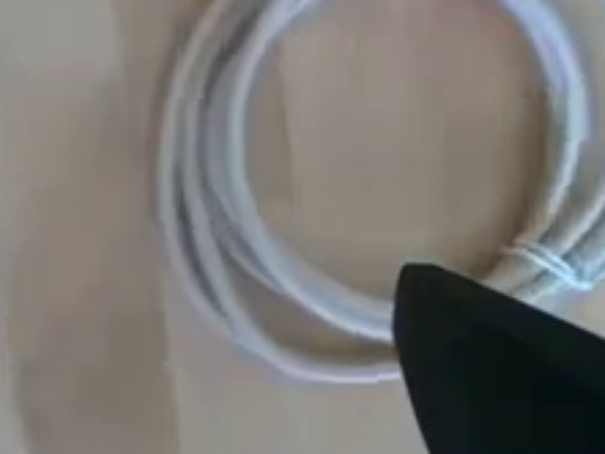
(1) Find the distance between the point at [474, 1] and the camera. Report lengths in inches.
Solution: 11.7 in.
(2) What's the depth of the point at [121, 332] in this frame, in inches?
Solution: 10.7 in.
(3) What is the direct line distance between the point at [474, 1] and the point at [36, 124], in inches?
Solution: 5.7 in.
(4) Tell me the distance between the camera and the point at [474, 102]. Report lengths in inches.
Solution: 12.0 in.
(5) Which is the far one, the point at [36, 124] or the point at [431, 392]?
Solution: The point at [36, 124].
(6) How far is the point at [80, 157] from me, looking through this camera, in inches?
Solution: 10.1 in.
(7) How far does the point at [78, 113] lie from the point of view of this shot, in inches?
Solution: 10.0 in.
